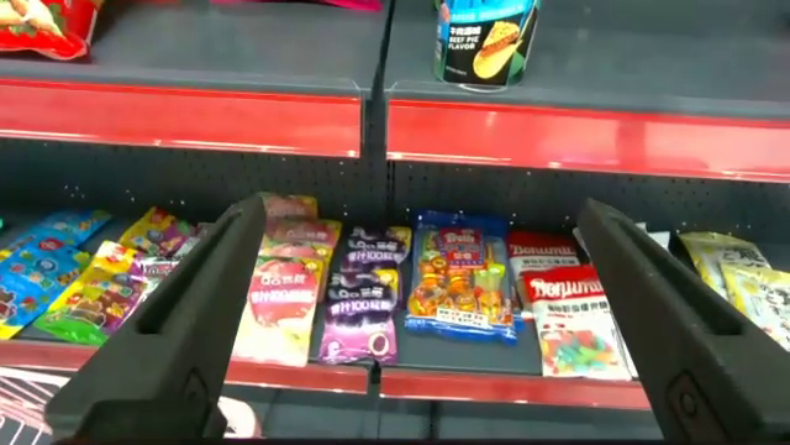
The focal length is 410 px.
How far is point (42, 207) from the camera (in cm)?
81.7
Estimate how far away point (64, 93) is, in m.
0.290
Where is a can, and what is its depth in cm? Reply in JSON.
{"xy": [486, 26], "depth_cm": 24.9}
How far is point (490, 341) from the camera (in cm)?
59.9
